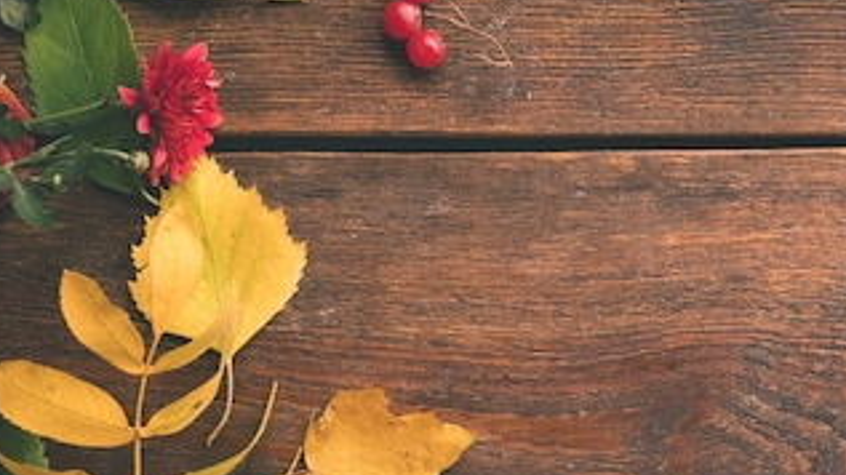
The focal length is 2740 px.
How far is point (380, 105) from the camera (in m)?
0.687
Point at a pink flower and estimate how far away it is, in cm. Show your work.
Location: (174, 110)
Edges: (169, 182), (180, 52)
Span in pixels = √((180 - 169)² + (182 - 52)²) = 130 px
Real span ≈ 3.1 cm
Depth = focal length · real span / span in pixels = 2740 · 3.1 / 130 = 65.3 cm
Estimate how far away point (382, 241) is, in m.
0.683
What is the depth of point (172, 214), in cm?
66.2
